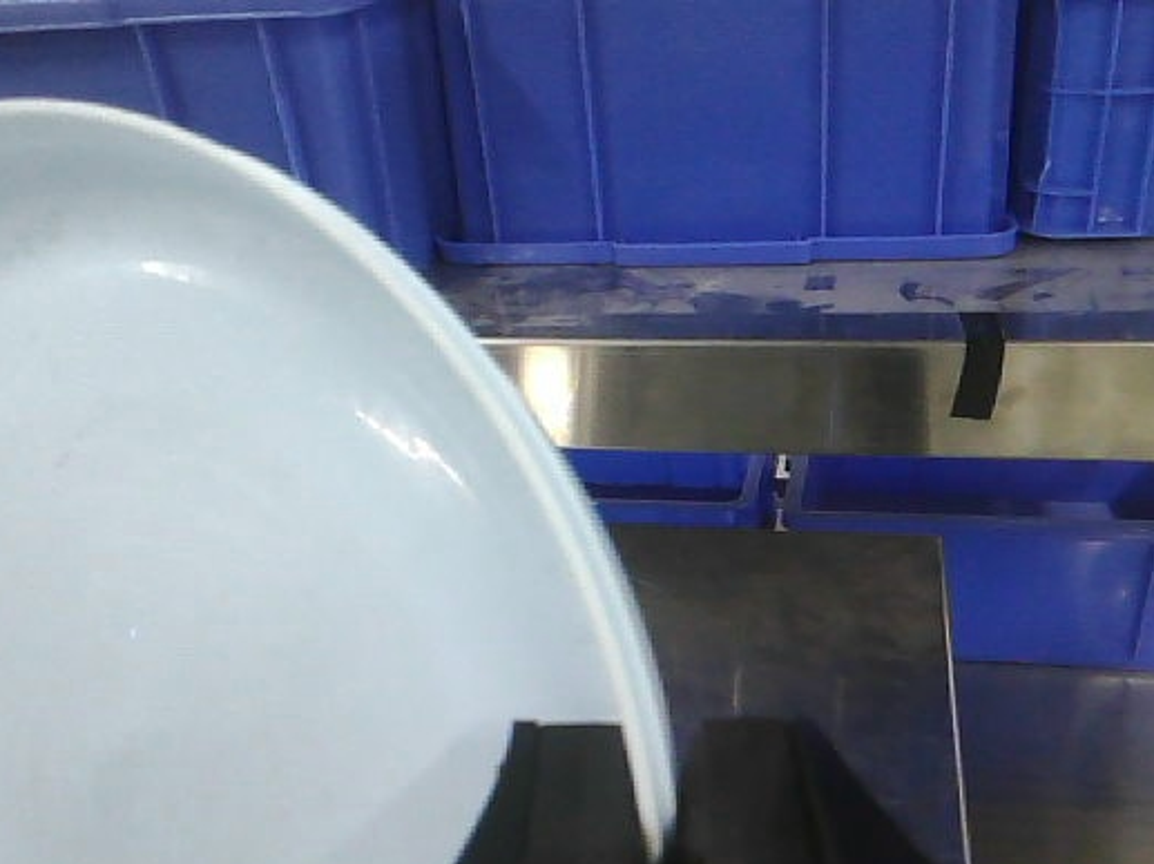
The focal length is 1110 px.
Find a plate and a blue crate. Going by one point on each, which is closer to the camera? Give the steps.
Plate: pixel (273, 552), depth ≈ 16.1 cm
Blue crate: pixel (630, 132), depth ≈ 66.6 cm
Comparison: 16.1 < 66.6
Closer: plate
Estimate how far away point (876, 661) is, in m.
0.47
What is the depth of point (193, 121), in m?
0.59
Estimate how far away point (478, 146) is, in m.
0.68
